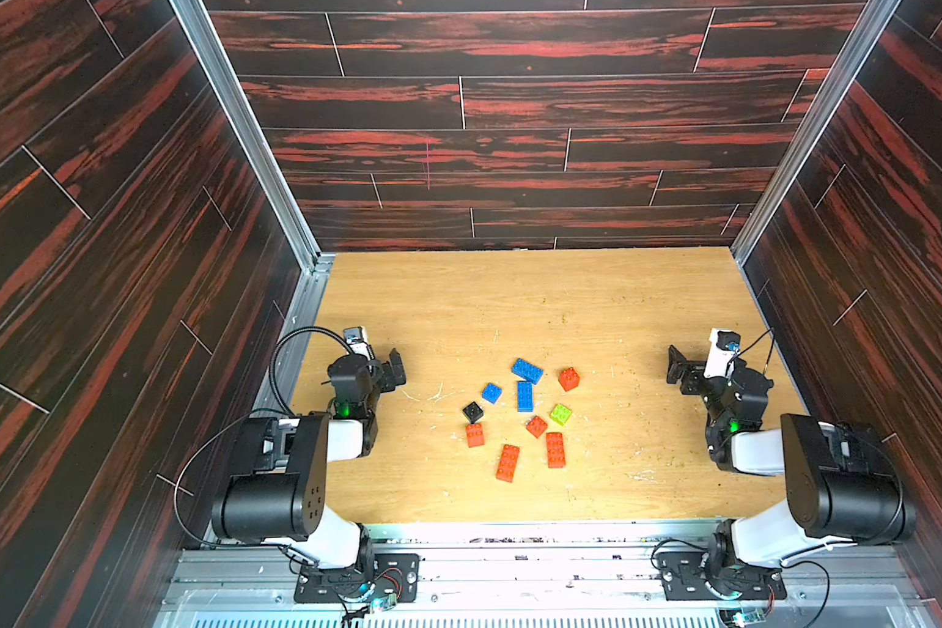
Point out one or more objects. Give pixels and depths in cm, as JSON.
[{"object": "green square brick", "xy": [560, 413], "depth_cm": 92.6}, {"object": "black square brick", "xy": [472, 411], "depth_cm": 92.4}, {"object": "red long brick", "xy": [505, 471], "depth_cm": 85.3}]
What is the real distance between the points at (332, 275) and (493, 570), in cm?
82.7
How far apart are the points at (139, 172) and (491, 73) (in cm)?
61.2
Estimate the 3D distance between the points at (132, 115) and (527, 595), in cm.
96.6
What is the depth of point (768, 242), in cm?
115.7
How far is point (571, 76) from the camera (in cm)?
87.0
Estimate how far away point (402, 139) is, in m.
0.976
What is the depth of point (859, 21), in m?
0.803
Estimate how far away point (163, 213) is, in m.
0.731
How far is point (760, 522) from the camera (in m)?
0.600
